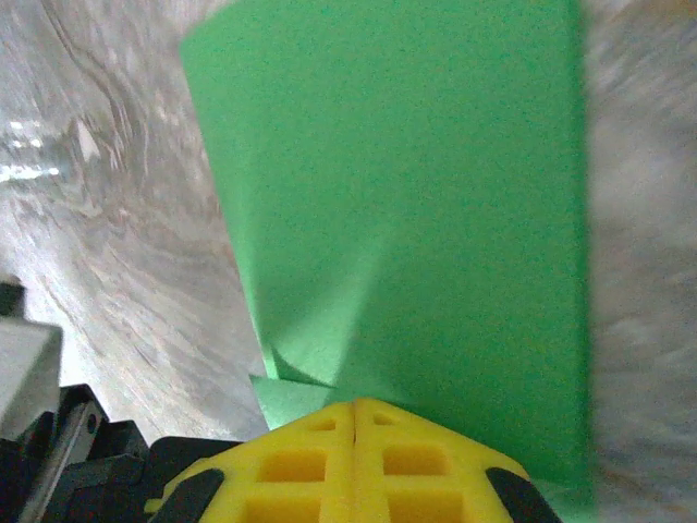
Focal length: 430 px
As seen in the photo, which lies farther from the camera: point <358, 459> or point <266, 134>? Point <266, 134>.
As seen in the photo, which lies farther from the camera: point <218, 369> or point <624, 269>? Point <218, 369>.
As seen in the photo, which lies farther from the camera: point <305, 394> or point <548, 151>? Point <305, 394>.
